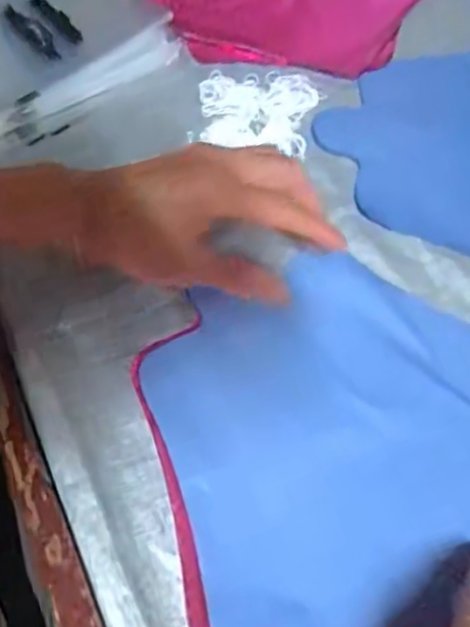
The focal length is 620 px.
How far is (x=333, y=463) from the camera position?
15.33 inches

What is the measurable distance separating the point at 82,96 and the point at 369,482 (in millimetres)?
342

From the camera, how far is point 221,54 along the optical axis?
0.504 m

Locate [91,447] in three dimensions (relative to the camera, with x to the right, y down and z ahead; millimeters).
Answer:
(-82, 76, 356)

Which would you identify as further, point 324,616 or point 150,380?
point 150,380

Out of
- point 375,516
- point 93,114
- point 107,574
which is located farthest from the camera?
point 93,114

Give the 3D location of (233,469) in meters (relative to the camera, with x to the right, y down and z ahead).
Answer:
(-0.002, 0.092, 0.382)

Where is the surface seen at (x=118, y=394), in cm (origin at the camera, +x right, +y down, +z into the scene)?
(-7.0, 4.8, 37.3)

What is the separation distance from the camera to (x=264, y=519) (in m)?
0.372

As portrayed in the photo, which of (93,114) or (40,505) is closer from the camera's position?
(40,505)

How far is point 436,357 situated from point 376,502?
9.8 cm

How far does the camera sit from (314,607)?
0.346m

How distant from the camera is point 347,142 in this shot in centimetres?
46.9

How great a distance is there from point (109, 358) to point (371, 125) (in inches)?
10.67

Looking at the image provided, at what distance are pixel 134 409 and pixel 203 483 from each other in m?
0.059

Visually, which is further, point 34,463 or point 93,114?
point 93,114

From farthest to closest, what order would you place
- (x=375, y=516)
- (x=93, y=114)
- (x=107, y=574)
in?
(x=93, y=114)
(x=375, y=516)
(x=107, y=574)

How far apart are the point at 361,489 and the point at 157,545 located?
12.4 centimetres

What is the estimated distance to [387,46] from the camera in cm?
51.7

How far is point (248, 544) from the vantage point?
1.187 ft

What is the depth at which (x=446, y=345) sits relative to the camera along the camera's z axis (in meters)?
0.410

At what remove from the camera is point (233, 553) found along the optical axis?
0.357m

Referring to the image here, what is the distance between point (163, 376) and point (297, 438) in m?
0.091
